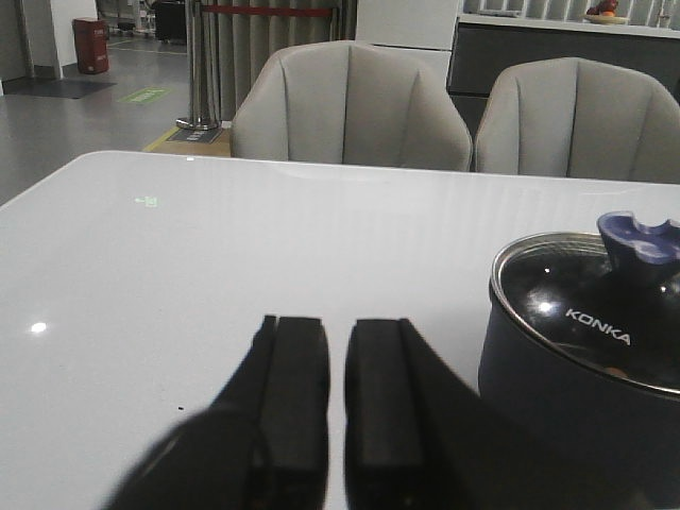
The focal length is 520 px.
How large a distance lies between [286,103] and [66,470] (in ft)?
2.856

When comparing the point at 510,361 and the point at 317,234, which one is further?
the point at 317,234

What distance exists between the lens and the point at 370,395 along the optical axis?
89mm

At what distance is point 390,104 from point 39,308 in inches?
32.26

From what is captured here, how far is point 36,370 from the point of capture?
0.370 m

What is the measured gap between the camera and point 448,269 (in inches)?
21.67

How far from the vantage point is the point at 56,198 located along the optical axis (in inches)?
25.26

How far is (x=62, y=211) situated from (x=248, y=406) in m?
0.612

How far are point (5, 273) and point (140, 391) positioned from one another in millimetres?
225

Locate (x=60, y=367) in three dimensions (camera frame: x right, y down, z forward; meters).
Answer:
(-0.201, 0.097, 0.376)

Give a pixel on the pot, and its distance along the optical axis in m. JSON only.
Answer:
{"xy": [553, 415], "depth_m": 0.302}

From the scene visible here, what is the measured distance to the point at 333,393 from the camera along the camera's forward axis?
1.162 feet

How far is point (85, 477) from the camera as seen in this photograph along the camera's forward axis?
0.294 meters

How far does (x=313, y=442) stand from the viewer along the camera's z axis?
0.077 meters

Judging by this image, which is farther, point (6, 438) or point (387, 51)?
point (387, 51)

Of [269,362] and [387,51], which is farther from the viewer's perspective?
[387,51]

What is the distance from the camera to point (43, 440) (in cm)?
31.5

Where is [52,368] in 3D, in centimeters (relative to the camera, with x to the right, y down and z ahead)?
(-20.5, 9.7, 37.4)
